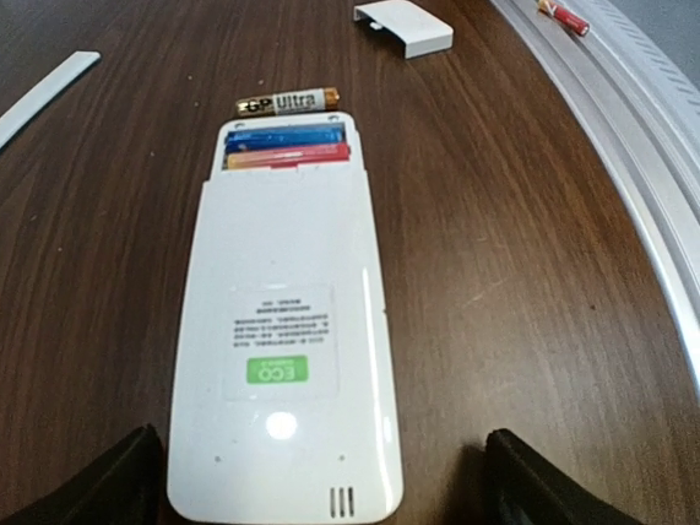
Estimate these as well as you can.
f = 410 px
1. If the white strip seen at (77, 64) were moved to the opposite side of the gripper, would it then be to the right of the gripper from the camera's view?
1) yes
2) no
1)
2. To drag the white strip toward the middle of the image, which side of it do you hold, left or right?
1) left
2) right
2)
